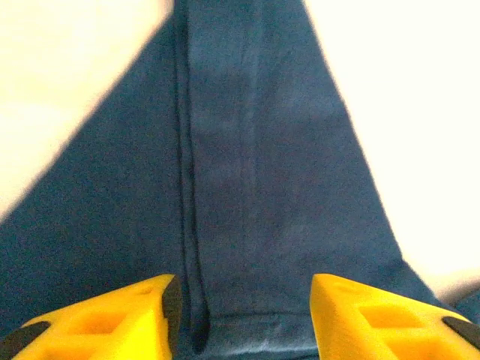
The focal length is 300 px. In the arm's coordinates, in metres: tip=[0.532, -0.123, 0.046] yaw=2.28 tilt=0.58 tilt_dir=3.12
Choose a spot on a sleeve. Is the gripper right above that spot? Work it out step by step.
Sleeve: pixel (255, 187)
Spot straight below the gripper: (222, 269)
Gap right in the image ≈ 0.013 m
Gap up in the image ≈ 0.031 m
Image right, in the arm's axes = (cos(yaw), sin(yaw)) = (cos(2.28), sin(2.28)) = (-0.651, 0.759)
Image up, in the arm's axes = (-sin(yaw), cos(yaw)) = (-0.759, -0.651)
Move = gap right × image right + gap up × image up = 0.013 × (-0.651, 0.759) + 0.031 × (-0.759, -0.651) = (-0.032, -0.010) m
Target = tip + move = (0.532, -0.123) + (-0.032, -0.010) = (0.500, -0.133) m
Length of the move = √((-0.032)² + (-0.010)²) = 0.034 m
Lined up (within 0.02 m)? 0.034 ≥ 0.02, so no
